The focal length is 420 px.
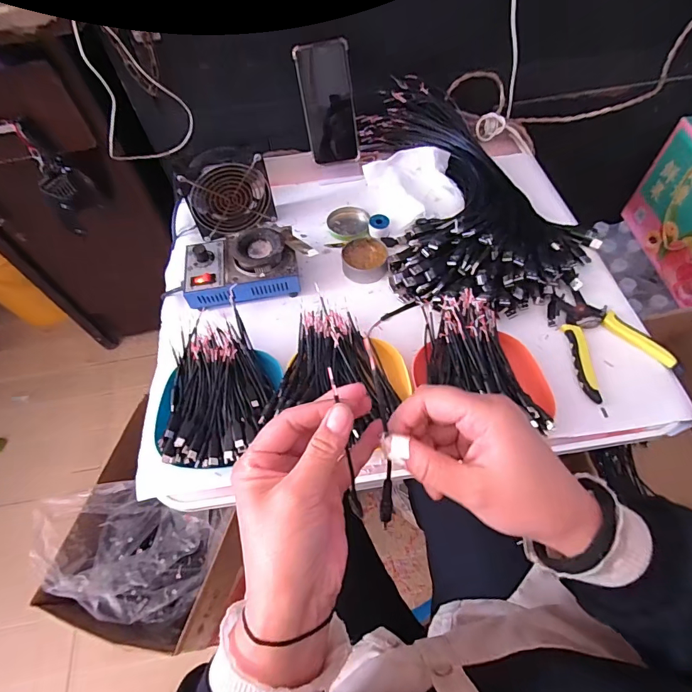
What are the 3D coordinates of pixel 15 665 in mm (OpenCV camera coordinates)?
(-638, 618, 806)

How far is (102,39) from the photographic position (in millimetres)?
568

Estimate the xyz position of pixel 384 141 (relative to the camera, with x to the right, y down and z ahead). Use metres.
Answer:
(0.066, -0.349, 0.713)

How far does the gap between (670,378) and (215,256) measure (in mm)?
570

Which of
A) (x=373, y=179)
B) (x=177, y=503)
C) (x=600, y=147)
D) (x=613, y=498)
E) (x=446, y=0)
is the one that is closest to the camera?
(x=613, y=498)

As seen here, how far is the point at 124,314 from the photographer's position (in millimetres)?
1085

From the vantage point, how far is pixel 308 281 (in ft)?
1.914

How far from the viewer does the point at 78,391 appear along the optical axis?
107.1 cm

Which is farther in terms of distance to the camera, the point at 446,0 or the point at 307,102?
the point at 446,0

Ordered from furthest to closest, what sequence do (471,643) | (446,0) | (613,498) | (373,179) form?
(446,0), (373,179), (471,643), (613,498)

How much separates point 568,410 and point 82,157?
84.3cm

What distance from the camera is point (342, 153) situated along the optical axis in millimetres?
683

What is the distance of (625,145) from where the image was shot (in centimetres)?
82.1

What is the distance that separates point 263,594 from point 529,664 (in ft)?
0.611

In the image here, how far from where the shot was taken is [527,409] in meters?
0.416

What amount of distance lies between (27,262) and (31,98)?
0.405 m

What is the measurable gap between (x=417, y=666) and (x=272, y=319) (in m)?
0.391

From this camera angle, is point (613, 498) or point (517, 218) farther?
point (517, 218)

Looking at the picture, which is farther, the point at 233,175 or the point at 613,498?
the point at 233,175

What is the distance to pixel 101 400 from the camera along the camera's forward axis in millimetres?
1065

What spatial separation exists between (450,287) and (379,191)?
0.762ft

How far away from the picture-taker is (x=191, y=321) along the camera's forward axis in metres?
0.492

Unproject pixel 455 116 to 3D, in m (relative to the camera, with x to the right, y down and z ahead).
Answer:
(0.173, -0.363, 0.660)
